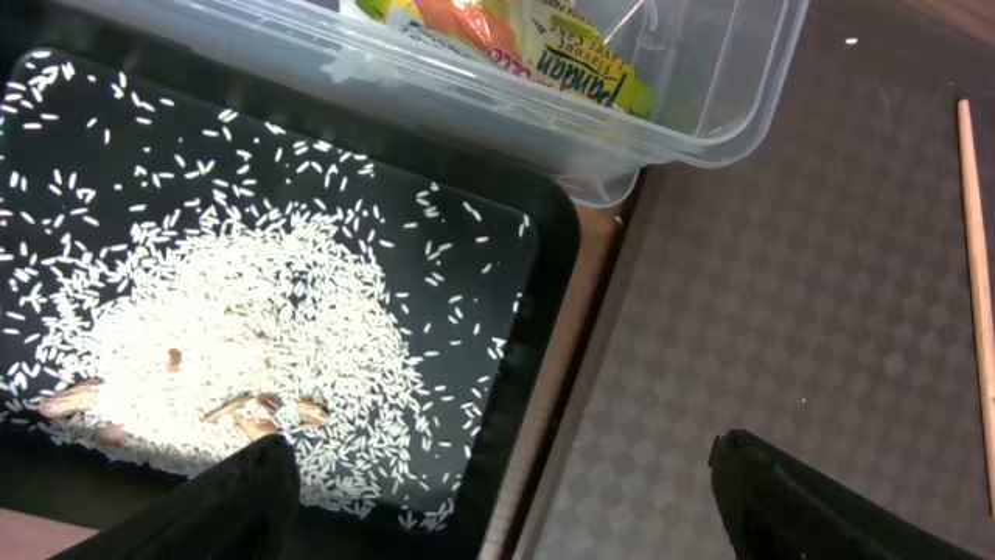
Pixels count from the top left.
Please estimate how far the black tray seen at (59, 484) lies ahead of the gripper tips along its pointing axis. No need to be exact.

The black tray is 0.08 m ahead.

How far apart sideways are the gripper tips and the black tray, and in what direction? No need to be exact.

Close to 0.19 m left.

